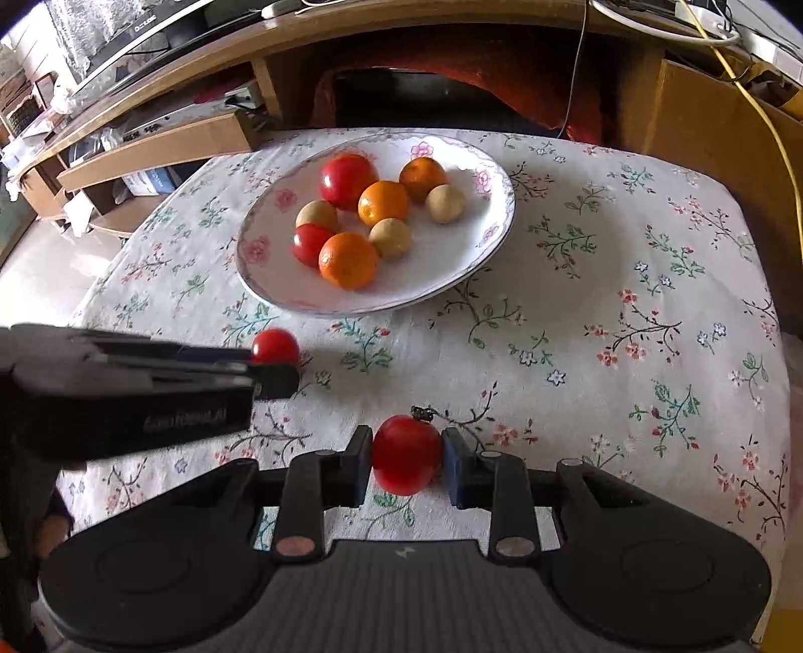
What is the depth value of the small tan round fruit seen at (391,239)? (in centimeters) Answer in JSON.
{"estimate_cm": 21.7}

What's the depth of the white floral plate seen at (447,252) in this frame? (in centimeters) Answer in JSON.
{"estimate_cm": 22.5}

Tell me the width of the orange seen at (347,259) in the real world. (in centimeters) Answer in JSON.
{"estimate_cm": 3.4}

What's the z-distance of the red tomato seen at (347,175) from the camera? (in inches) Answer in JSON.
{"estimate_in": 9.2}

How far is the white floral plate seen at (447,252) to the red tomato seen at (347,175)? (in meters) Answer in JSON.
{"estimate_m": 0.089}

